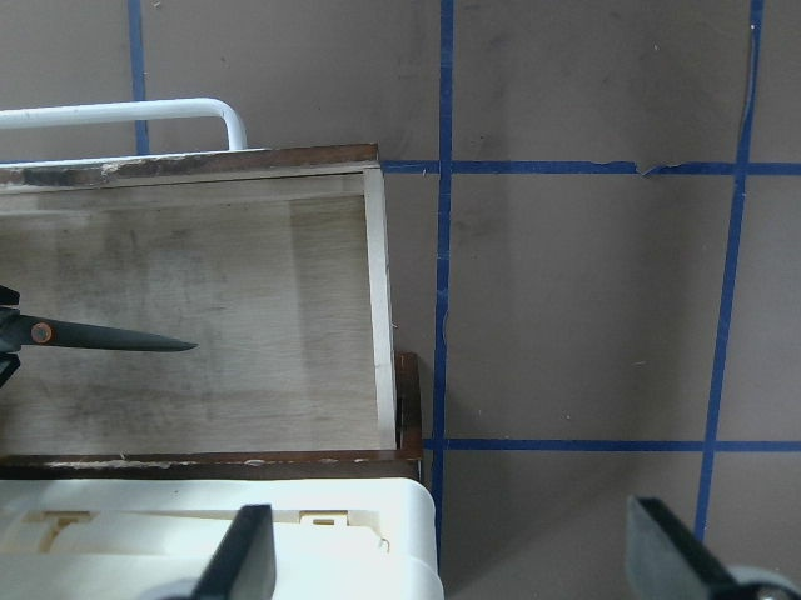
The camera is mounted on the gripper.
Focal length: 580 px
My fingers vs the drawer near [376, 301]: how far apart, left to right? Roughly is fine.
Left: 0.03 metres.
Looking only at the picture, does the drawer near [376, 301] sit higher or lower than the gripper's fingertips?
Higher.
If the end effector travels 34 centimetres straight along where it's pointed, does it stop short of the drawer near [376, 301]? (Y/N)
N.
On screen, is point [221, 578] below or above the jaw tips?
Below.
